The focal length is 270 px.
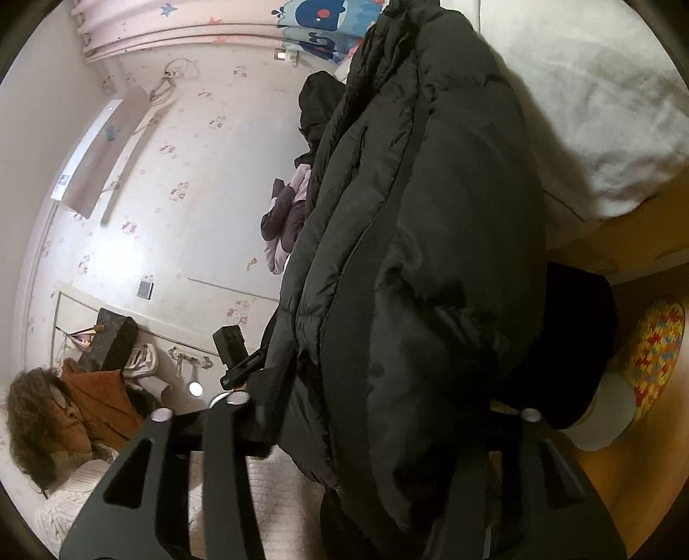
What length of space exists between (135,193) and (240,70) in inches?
41.27

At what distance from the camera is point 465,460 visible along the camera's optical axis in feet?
0.182

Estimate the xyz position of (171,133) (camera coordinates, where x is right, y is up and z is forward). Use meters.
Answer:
(-1.097, 0.941, 1.237)

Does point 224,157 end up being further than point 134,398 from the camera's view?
Yes

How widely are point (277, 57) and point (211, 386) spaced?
185.6 cm

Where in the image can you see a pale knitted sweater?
(77,486)

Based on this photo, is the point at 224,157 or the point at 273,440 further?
the point at 224,157

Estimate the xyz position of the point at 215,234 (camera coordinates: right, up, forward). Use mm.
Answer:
(-633, 229, 1192)

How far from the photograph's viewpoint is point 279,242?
3.058ft

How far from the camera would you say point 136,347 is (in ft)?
3.064

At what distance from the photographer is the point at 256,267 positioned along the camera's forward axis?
1211 mm

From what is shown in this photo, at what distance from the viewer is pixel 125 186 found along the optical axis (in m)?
1.116

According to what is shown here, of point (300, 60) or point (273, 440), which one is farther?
point (300, 60)

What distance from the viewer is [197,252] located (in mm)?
1151

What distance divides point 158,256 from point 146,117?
1.135 metres

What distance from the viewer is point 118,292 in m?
1.002

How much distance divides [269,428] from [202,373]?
46.84 inches

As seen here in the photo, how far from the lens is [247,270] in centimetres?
119.7
